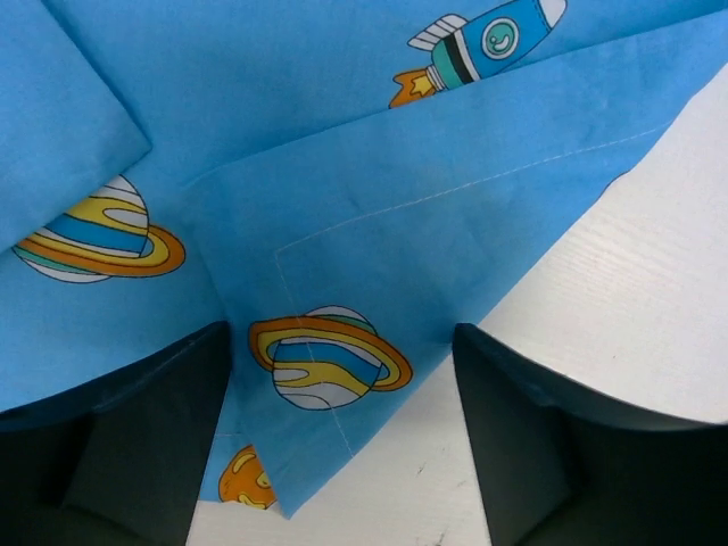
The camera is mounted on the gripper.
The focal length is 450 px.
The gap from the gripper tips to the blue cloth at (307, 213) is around 4.1 cm.
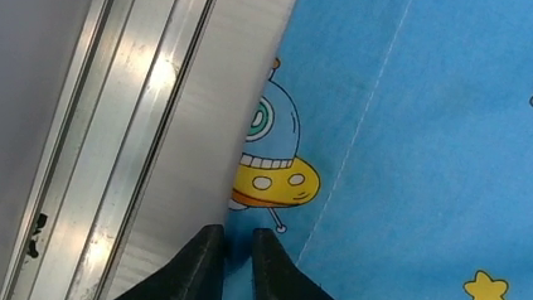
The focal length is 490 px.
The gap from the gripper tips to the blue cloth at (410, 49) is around 7.4 cm.
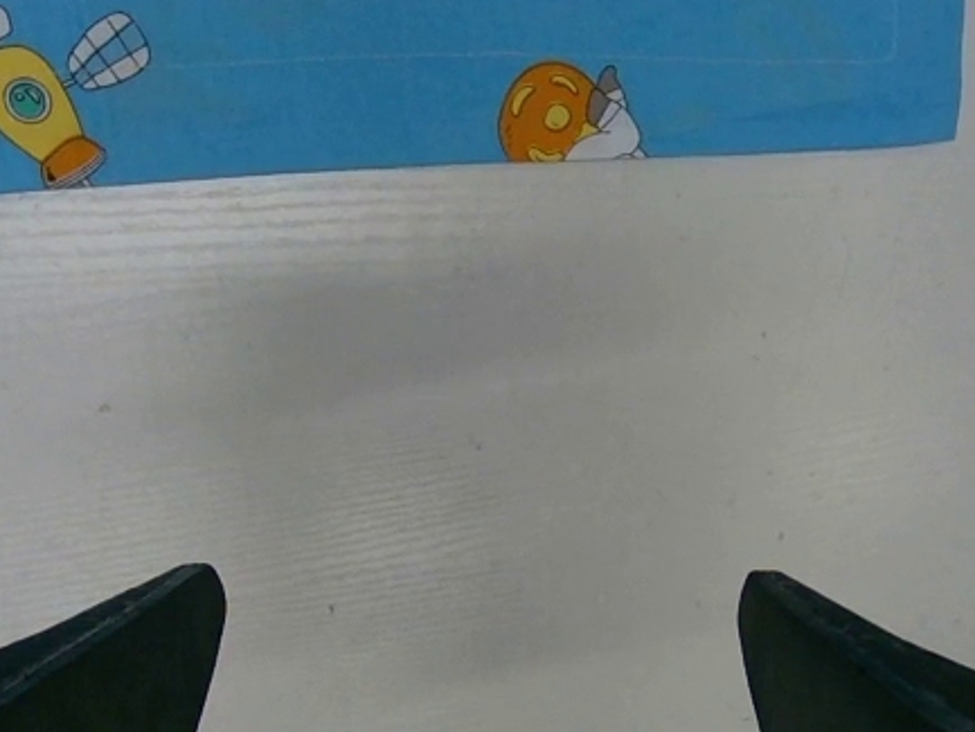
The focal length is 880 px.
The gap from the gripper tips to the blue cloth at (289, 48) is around 17.8 cm.
